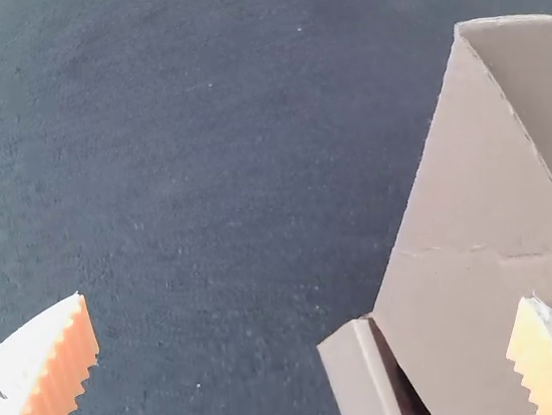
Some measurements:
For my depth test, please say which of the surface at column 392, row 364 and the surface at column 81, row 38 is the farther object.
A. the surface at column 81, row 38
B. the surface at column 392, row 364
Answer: A
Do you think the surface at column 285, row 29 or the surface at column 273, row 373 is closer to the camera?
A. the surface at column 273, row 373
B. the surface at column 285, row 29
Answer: A
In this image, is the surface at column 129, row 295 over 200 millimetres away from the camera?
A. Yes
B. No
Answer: A
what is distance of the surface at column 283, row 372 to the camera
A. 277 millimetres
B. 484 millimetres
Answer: A
